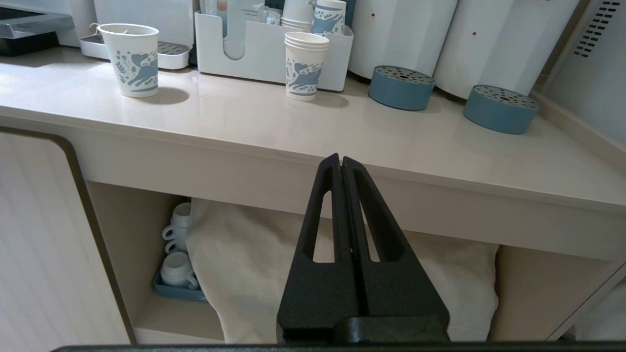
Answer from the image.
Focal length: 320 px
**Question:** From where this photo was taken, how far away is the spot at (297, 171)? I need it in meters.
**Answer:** 0.417m

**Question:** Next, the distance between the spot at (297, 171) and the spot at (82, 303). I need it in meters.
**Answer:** 0.532m

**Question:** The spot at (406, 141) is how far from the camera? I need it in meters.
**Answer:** 0.478m

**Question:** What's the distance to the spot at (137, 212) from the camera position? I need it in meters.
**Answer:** 0.616m

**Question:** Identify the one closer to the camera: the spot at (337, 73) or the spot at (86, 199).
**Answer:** the spot at (86, 199)

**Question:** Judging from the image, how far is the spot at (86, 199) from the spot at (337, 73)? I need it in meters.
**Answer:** 0.463m

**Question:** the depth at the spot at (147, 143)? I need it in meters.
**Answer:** 0.412m

